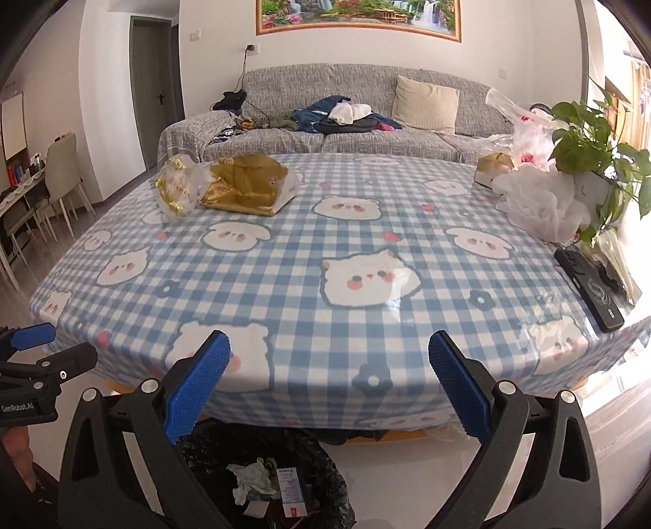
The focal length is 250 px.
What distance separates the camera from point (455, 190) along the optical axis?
0.454 m

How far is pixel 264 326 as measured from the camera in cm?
20.9

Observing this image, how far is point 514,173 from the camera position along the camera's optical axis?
1.292 feet

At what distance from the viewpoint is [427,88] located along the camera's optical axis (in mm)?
1248

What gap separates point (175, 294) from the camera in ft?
0.772

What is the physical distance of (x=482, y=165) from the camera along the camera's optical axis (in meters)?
0.476

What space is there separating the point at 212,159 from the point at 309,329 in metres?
1.226

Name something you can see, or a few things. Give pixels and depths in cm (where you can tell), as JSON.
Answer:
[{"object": "black remote", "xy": [587, 289]}, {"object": "potted plant", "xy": [586, 154]}, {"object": "gold bag", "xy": [248, 185], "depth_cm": 39.3}]

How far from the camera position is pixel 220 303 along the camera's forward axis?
22.8 centimetres

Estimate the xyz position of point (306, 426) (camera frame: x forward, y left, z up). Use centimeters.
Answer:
(25.3, 3.0, -19.1)

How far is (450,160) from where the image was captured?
1.057 m

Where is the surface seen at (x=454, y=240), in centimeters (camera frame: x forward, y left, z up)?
(31.0, -16.6, 3.3)

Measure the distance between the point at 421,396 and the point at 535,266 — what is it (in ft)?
0.827

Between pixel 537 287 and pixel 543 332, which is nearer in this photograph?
pixel 543 332

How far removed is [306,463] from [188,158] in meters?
0.525

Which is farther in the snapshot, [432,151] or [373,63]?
[373,63]

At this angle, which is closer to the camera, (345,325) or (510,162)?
(345,325)

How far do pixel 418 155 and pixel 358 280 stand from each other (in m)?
1.039
